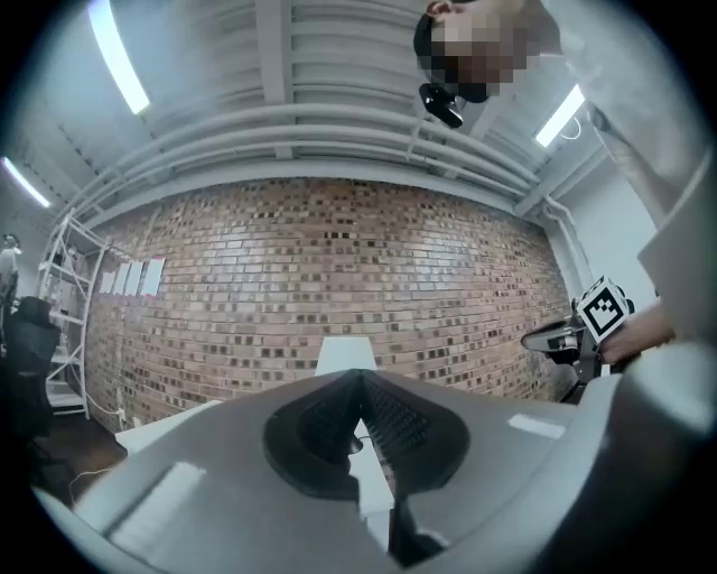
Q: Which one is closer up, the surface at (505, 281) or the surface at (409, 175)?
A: surface at (505, 281)
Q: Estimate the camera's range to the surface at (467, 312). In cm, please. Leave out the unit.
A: 104.7
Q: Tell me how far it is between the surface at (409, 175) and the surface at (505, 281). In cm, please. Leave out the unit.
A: 132.8
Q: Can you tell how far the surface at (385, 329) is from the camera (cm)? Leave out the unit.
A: 93.3
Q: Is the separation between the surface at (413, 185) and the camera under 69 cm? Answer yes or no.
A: no
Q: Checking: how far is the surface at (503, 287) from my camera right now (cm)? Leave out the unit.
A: 117.6
